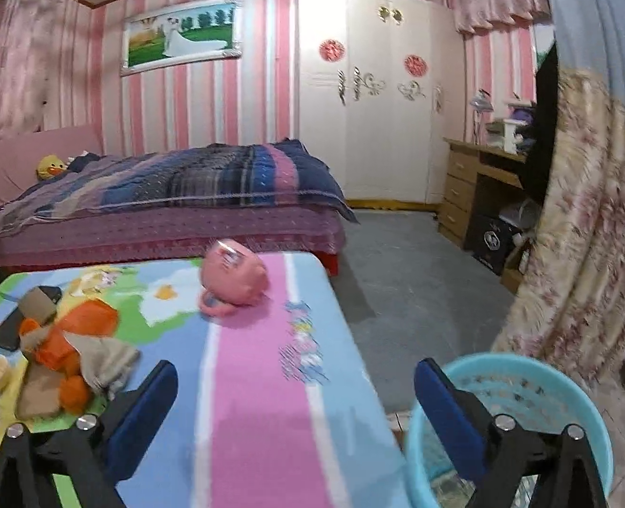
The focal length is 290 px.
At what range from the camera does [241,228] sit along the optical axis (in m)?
1.110

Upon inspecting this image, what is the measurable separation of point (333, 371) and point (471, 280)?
4.963ft

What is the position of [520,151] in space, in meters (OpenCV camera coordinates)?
(1.138, -0.580, 1.241)

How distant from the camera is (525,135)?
3.947 feet

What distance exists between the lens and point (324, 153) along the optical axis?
7.816ft

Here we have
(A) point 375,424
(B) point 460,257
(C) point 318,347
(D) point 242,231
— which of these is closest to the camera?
(A) point 375,424

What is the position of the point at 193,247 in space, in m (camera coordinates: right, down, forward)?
(-0.474, -0.033, 1.113)

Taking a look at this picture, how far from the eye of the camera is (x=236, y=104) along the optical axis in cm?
265.2

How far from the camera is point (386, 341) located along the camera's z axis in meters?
1.058

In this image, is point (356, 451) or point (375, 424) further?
point (375, 424)

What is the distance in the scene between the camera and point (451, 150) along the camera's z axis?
1912 mm

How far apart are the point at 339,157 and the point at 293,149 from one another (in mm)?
510

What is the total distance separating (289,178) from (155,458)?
3.419ft

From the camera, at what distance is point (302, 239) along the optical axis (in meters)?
1.150

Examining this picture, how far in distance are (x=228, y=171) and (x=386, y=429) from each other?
43.65 inches

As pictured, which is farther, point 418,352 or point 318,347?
point 418,352

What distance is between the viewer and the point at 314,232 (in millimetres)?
1137
